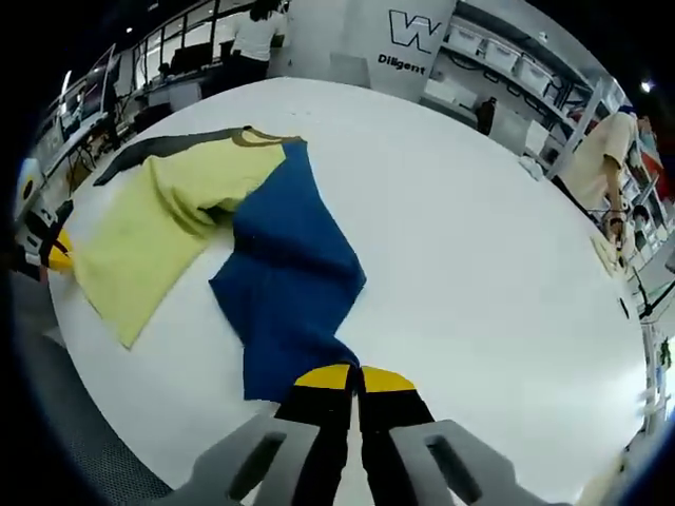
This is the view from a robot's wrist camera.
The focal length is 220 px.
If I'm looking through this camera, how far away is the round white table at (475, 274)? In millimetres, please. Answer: 226
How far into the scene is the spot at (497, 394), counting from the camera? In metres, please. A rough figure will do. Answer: 0.15
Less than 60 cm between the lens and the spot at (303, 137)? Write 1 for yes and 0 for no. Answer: 1
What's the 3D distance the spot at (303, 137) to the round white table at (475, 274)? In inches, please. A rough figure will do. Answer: 14
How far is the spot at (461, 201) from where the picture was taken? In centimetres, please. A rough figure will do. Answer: 31
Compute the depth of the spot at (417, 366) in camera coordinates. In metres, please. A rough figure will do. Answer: 0.16
